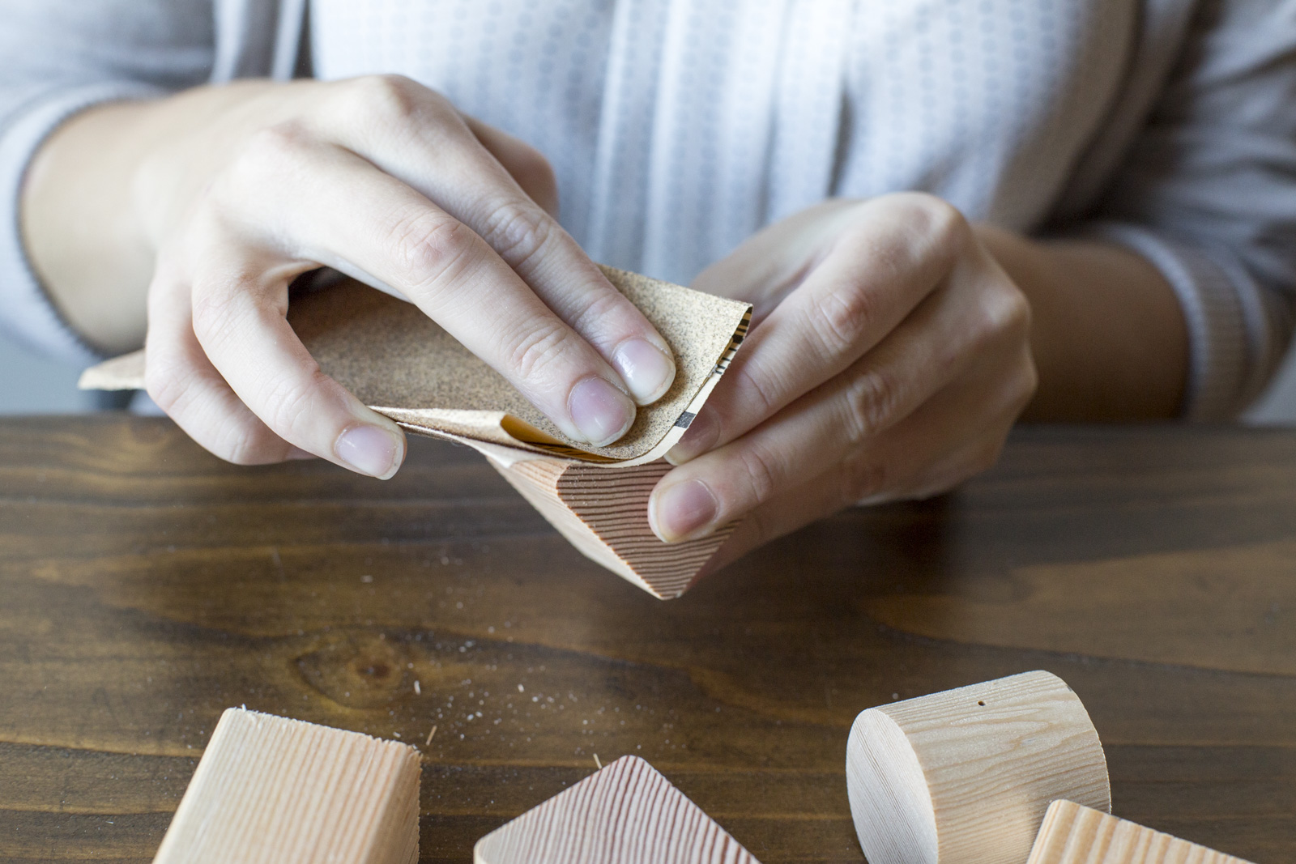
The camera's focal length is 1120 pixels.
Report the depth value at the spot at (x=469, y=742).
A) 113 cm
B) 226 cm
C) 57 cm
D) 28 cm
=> D
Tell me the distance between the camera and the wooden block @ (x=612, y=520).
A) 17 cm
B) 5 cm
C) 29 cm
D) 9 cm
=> C
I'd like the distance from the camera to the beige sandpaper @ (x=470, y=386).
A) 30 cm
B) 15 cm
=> A
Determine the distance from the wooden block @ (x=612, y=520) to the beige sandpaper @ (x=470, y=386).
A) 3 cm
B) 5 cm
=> B
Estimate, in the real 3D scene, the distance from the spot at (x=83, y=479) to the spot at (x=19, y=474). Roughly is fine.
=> 2 cm.
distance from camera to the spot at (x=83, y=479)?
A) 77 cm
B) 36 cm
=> B
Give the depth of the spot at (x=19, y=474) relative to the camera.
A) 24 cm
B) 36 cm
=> B
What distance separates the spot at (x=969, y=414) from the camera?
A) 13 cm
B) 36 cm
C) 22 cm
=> B
